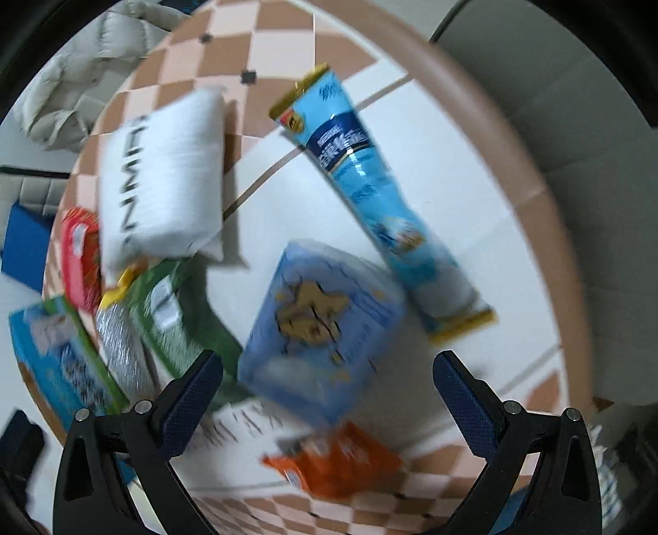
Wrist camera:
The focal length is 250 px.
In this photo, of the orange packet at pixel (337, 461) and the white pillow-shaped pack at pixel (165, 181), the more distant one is the orange packet.
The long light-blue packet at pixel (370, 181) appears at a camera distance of fourteen centimetres.
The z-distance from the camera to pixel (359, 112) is fifteen centimetres.
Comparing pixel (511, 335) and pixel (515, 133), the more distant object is pixel (511, 335).
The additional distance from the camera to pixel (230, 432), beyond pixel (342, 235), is six centimetres.
